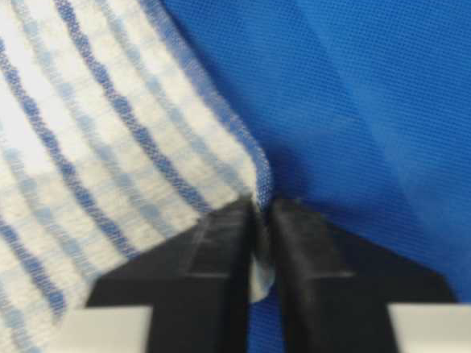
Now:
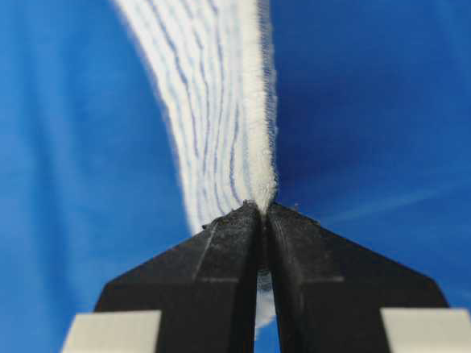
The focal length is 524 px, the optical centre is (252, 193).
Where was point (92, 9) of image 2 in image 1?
out of view
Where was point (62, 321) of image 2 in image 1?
out of view
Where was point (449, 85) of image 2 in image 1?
out of view
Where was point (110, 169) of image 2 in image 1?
out of view
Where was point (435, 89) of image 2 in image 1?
out of view
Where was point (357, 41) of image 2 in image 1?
out of view
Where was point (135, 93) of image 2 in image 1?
out of view
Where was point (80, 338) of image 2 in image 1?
on the gripper
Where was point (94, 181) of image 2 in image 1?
out of view
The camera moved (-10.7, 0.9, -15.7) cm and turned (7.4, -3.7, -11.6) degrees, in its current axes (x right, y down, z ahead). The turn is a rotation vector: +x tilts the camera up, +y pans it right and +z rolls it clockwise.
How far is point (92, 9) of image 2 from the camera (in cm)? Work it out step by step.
Match in image 1: out of view, so can't triangulate
Depth by eye ≈ 37.8 cm
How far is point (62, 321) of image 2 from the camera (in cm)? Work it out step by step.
Match in image 1: out of view, so can't triangulate
Depth by eye ≈ 32.9 cm
